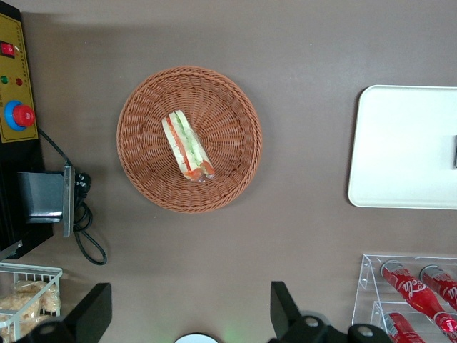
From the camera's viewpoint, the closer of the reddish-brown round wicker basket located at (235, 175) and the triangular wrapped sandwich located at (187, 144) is the triangular wrapped sandwich.
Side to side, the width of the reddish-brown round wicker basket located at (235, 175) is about 29 centimeters.
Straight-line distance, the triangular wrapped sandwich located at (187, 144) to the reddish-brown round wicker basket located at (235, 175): 14 centimeters.
